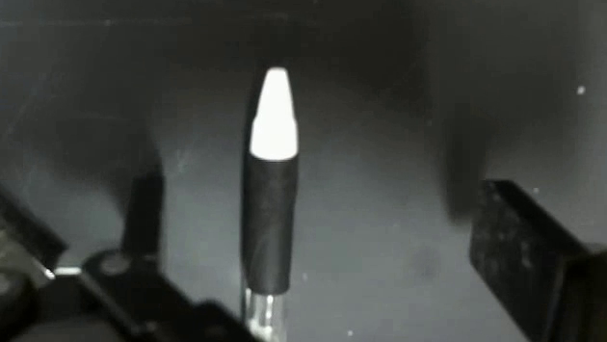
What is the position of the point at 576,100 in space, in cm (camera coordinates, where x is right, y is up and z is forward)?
(6.3, 1.7, 17.8)

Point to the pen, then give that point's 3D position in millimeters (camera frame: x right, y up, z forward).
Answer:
(271, 213), at (-8, -10, 162)

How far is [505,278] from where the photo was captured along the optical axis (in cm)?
15.7

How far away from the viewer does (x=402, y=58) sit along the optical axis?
16.3 centimetres

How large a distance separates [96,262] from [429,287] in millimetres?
100

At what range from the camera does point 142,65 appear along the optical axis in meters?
0.149

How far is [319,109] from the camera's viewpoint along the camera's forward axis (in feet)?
0.535

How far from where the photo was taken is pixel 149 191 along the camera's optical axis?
159mm

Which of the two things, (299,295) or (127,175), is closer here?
(127,175)

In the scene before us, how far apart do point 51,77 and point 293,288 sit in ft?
0.262

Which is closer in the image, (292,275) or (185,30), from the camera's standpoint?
(185,30)

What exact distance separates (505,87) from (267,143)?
0.058 metres

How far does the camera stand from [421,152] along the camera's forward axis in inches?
6.85

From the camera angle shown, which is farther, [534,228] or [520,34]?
[520,34]

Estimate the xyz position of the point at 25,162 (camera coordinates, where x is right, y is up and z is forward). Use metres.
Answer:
(-0.062, 0.002, 0.152)

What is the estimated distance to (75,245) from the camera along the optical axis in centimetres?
16.3

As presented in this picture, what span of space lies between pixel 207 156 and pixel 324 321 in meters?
0.056

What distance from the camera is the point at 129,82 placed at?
15.0 centimetres
